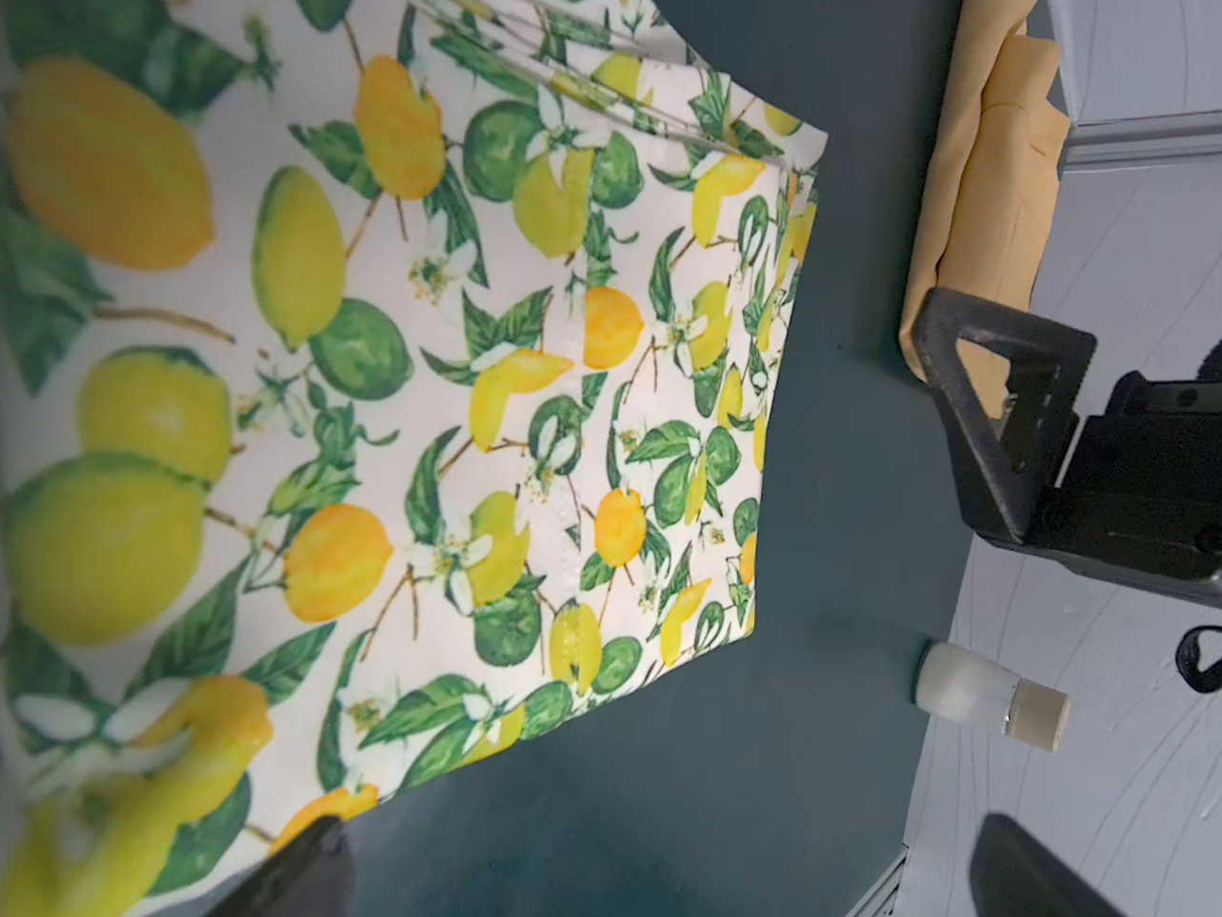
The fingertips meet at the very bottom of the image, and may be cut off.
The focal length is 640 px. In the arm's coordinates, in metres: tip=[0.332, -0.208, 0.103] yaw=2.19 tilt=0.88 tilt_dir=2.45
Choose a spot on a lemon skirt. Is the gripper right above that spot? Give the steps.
Lemon skirt: pixel (400, 392)
Where the gripper would land: (379, 677)
Error right in the image ≈ 0.010 m
Error up in the image ≈ 0.059 m
Image right, in the arm's axes = (cos(yaw), sin(yaw)) = (cos(2.19), sin(2.19)) = (-0.580, 0.814)
Image up, in the arm's axes = (-sin(yaw), cos(yaw)) = (-0.814, -0.580)
Move = error right × image right + error up × image up = 0.010 × (-0.580, 0.814) + 0.059 × (-0.814, -0.580) = (-0.054, -0.026) m
Goal = tip + move = (0.332, -0.208) + (-0.054, -0.026) = (0.278, -0.234) m
Length of the move = √((-0.054)² + (-0.026)²) = 0.060 m
Lined up (within 0.02 m)? 0.060 ≥ 0.02, so no
